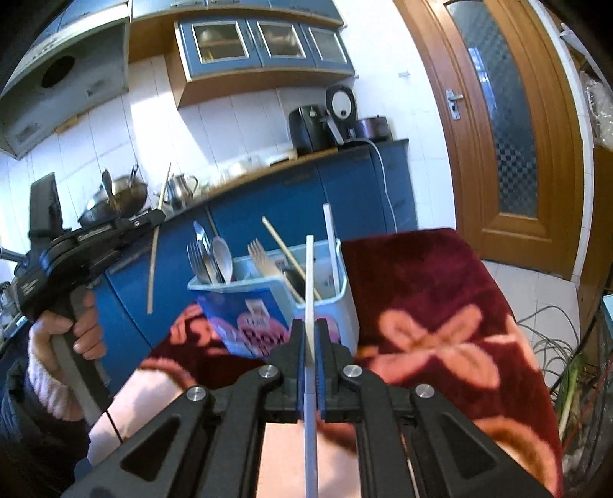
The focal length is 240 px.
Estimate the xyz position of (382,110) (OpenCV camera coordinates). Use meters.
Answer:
(0.487, -1.002, 1.213)

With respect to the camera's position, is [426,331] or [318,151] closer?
[426,331]

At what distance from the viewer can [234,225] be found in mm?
727

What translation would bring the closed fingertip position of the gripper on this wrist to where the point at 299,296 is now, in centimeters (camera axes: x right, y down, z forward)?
(-0.9, -0.3, 12.3)

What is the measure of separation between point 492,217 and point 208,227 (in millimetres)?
1414

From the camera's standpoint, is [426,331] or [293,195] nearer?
[426,331]

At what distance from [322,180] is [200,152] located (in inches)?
26.42

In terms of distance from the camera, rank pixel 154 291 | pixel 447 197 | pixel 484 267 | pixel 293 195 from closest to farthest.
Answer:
1. pixel 484 267
2. pixel 154 291
3. pixel 293 195
4. pixel 447 197

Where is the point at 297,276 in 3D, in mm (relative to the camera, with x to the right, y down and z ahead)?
(-11, 12, 268)

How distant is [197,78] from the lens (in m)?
0.67

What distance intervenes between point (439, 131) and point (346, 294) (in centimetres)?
134.1

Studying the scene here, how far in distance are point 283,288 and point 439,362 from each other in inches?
6.89

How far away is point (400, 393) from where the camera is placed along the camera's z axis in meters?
0.07

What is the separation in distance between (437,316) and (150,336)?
2.507ft

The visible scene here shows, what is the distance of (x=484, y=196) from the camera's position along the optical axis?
1.00 metres

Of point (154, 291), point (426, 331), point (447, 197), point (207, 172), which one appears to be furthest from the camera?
point (447, 197)

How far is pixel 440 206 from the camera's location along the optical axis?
1.28 metres

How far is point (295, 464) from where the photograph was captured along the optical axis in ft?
0.49

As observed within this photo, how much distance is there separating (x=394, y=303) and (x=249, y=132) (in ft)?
4.13

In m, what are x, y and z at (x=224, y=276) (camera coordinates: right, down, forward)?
(-0.111, 0.015, 0.300)

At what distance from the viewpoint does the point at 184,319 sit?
1.396 feet

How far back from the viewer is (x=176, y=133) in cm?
91.8

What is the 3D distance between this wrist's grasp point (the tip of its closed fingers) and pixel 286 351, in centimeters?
3.9

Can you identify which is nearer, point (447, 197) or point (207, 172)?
point (207, 172)

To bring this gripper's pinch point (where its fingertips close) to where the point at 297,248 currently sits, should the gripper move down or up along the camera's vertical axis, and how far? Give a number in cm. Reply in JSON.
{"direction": "up", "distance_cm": 5.7}

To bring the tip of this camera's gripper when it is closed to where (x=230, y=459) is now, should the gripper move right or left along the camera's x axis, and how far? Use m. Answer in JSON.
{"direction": "left", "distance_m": 0.020}

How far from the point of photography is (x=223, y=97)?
1007mm
